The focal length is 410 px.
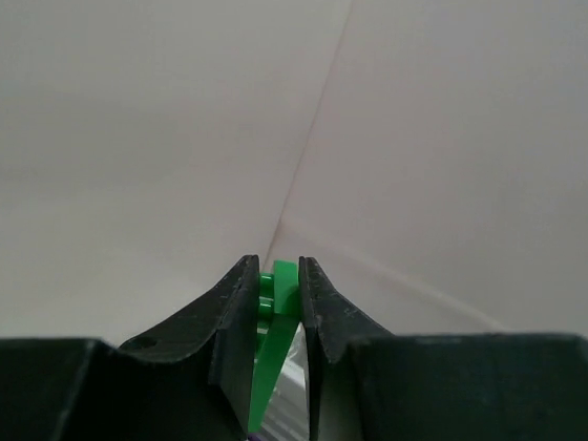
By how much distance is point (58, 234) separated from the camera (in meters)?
0.320

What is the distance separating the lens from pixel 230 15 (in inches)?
14.62

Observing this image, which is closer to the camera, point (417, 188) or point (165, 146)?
point (165, 146)

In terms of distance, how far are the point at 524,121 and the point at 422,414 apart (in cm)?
53.7

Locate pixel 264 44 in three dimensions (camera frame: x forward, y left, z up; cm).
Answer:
(43.0, 3.2, 18.5)

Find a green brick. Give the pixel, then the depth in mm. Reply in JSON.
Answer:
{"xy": [281, 287], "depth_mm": 145}

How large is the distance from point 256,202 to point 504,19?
1.233 feet

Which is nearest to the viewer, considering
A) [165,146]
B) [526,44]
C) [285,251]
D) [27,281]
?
[27,281]

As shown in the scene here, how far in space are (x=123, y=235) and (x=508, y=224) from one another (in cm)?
44.0

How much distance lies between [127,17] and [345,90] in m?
0.344

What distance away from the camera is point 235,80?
0.417 m

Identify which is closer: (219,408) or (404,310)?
(219,408)

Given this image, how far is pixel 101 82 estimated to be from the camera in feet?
0.964

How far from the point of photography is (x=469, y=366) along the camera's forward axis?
3.2cm

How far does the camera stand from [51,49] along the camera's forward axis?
256mm

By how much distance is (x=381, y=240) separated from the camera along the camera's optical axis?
0.581 meters

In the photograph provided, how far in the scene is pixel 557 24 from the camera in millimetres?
458

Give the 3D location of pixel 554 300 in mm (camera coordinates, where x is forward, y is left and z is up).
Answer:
(489, -313, -96)
